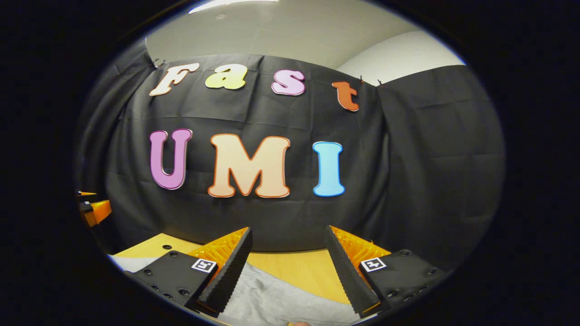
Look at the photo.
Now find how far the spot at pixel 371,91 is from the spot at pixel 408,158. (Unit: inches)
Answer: That's roughly 29.4 inches.
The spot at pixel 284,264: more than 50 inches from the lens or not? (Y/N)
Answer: N.
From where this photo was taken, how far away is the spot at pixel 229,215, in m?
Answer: It's roughly 0.597 meters from the lens.
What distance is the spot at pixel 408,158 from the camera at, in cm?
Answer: The camera is 67.1 centimeters from the spot at pixel 408,158.
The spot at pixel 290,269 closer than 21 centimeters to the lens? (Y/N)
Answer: N.
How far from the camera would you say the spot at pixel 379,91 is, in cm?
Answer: Looks like 93.2 centimeters.
